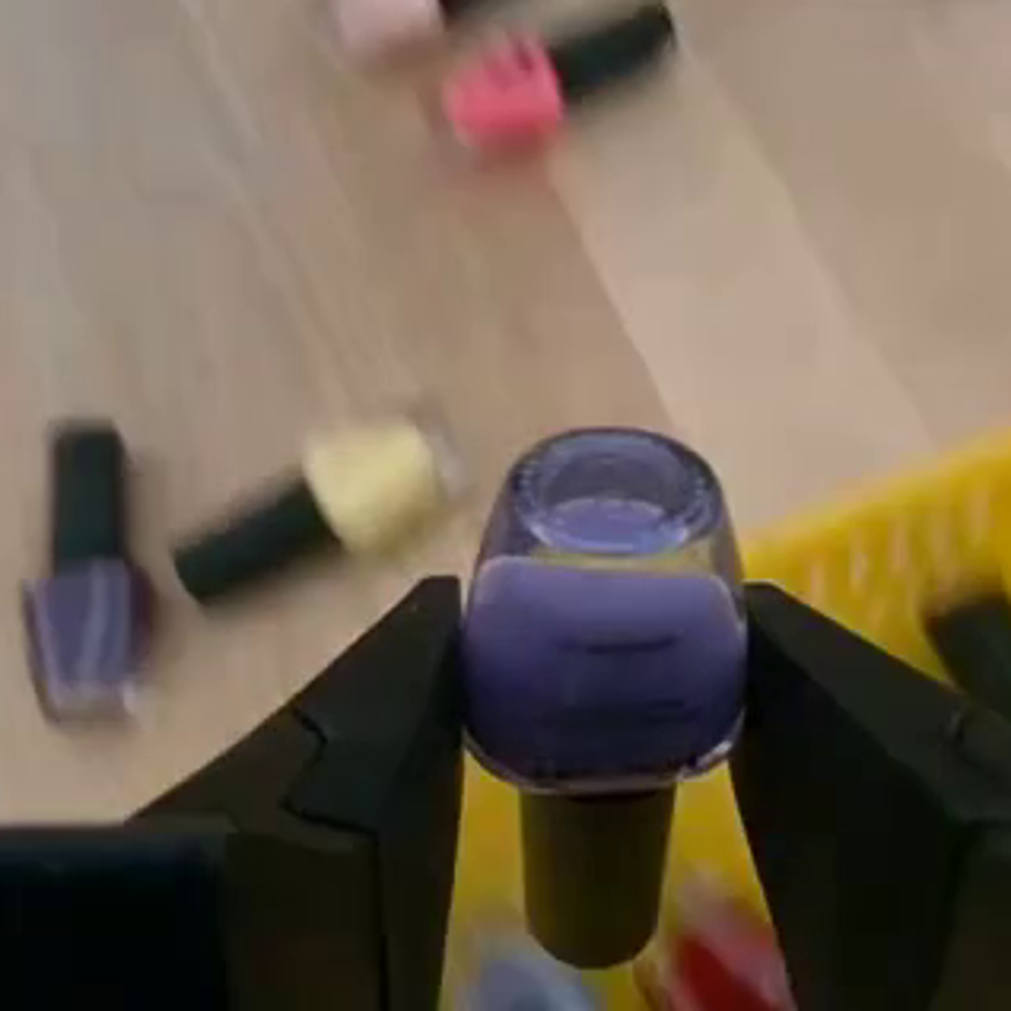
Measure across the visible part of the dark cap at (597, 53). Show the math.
Actual span: about 3.0 cm
Edge pixels: (556, 74), (670, 17)
Span in pixels = sqrt((670 - 556)^2 + (74 - 17)^2) = 127 px
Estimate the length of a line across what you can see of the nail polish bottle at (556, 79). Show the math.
Actual span: about 5.7 cm
Edge pixels: (447, 116), (671, 41)
Span in pixels = sqrt((671 - 447)^2 + (116 - 41)^2) = 236 px
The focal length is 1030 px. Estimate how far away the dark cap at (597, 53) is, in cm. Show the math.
Depth = focal length * actual span / span in pixels = 1030 * 3.0 / 127 = 24.3 cm
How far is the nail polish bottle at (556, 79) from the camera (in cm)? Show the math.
Depth = focal length * actual span / span in pixels = 1030 * 5.7 / 236 = 24.9 cm
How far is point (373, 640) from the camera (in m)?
0.087
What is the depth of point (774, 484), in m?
0.208
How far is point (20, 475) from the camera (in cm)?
23.3
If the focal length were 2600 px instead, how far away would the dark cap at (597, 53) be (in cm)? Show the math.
Depth = focal length * actual span / span in pixels = 2600 * 3.0 / 127 = 61.4 cm
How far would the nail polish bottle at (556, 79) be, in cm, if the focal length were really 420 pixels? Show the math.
Depth = focal length * actual span / span in pixels = 420 * 5.7 / 236 = 10.1 cm
